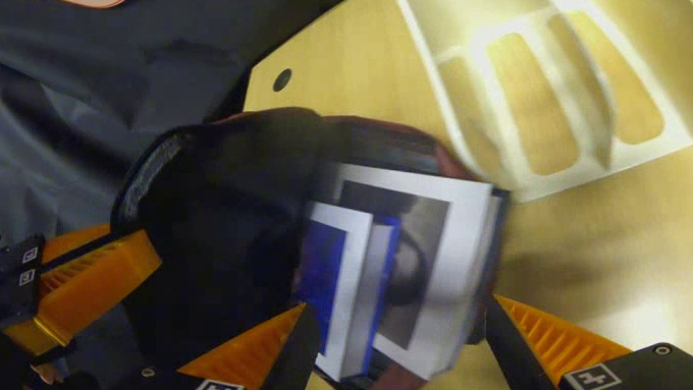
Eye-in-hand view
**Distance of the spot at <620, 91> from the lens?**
7.9 in.

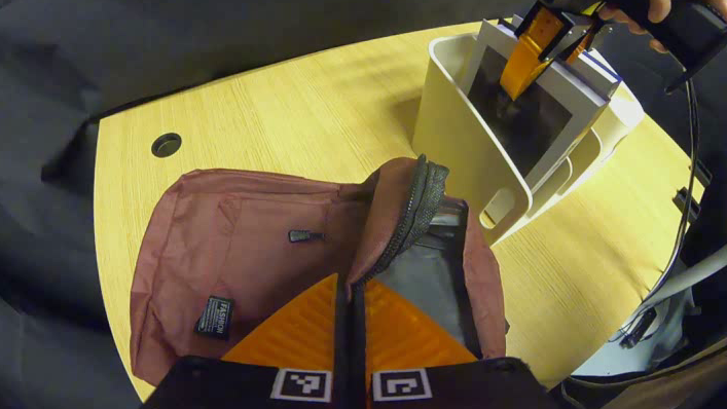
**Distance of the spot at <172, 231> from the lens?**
11.4 in.

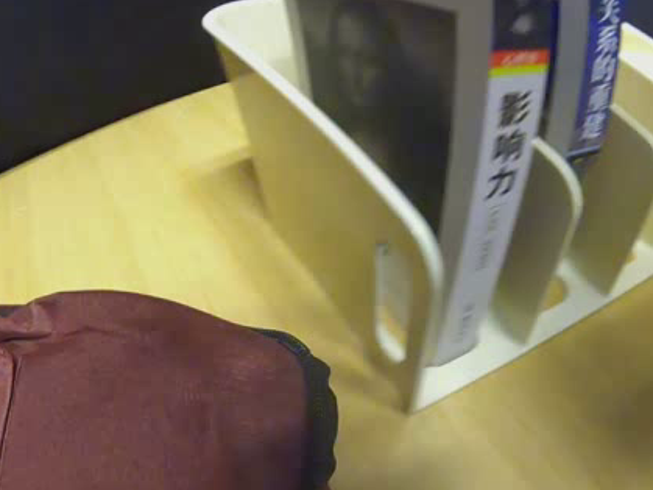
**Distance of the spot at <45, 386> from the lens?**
8.3 in.

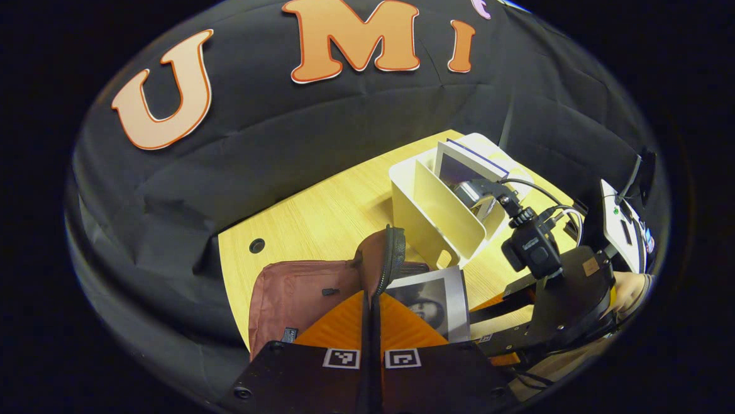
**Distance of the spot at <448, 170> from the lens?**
16.1 in.

